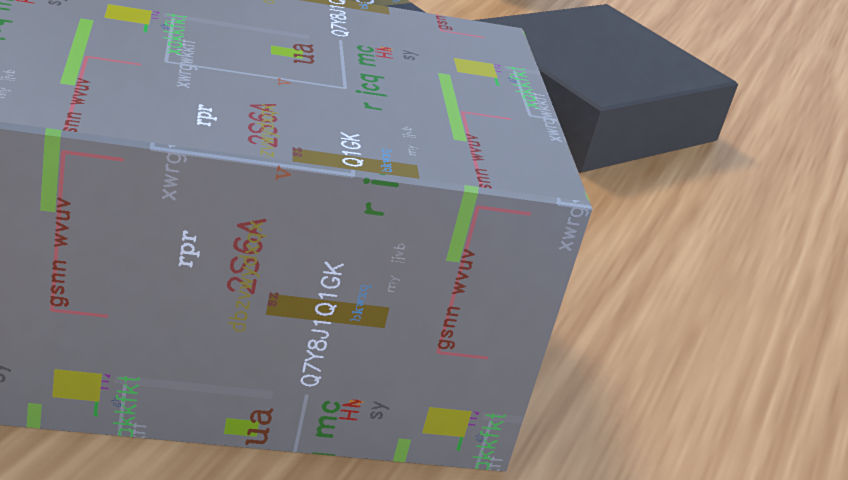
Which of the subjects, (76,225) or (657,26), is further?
(657,26)

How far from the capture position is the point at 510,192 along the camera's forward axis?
0.22 metres

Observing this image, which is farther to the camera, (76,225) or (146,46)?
(146,46)

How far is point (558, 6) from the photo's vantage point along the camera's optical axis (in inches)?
18.74

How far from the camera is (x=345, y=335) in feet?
0.75

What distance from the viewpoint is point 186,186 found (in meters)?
0.21

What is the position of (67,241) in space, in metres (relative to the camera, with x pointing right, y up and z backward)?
(-0.059, 0.000, -0.214)

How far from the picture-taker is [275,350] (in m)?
0.23

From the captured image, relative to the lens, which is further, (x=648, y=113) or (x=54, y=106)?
(x=648, y=113)

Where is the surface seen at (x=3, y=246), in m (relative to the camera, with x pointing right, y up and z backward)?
(-0.069, -0.001, -0.213)

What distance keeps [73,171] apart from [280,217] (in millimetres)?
34

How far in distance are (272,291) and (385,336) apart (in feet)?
0.07

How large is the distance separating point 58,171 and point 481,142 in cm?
7.3

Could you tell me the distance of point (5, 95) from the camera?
8.21 inches

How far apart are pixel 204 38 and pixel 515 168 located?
0.213 feet

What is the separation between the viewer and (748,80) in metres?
0.45

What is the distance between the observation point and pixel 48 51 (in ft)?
0.74
